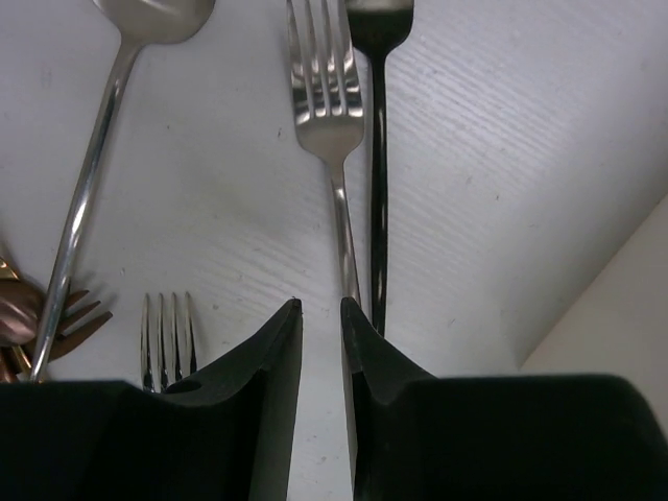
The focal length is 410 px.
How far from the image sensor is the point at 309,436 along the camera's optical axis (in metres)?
0.23

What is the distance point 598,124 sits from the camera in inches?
6.69

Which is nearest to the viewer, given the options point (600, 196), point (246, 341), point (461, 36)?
point (246, 341)

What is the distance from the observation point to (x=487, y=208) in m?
0.18

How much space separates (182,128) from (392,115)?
8.4 cm

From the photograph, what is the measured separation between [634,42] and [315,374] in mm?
198

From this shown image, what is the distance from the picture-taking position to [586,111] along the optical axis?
0.17 meters

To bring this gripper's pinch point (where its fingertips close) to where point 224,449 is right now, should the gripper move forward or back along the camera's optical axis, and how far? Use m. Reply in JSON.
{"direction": "back", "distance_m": 0.097}

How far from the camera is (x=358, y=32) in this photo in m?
0.15

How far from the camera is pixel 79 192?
0.550 feet

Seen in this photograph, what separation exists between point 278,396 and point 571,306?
0.17m

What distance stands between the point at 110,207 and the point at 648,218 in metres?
0.24

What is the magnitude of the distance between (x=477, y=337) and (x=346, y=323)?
0.12 m

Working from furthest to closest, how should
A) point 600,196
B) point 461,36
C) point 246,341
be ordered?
1. point 600,196
2. point 461,36
3. point 246,341

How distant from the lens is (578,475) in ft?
0.09

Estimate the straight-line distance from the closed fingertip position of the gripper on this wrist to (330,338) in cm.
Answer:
5.8

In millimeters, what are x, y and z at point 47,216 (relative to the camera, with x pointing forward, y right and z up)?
(172, -122, 16)

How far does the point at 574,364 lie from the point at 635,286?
1.68 inches

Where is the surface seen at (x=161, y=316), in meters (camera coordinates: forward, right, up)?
(0.192, -0.082, -0.030)

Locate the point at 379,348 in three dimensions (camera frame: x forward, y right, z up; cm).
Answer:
(9.5, 1.0, -2.2)

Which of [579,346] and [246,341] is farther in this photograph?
[579,346]

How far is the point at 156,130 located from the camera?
16.1cm

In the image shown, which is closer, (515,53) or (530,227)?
(515,53)

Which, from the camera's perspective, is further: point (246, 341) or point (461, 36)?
point (461, 36)

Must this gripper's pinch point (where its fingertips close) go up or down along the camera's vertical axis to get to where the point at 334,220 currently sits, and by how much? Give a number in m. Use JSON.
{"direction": "up", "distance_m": 0.033}

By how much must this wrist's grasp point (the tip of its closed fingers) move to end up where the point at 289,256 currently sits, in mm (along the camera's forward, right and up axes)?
(36, -16, 18)

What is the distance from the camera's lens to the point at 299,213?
0.18 m
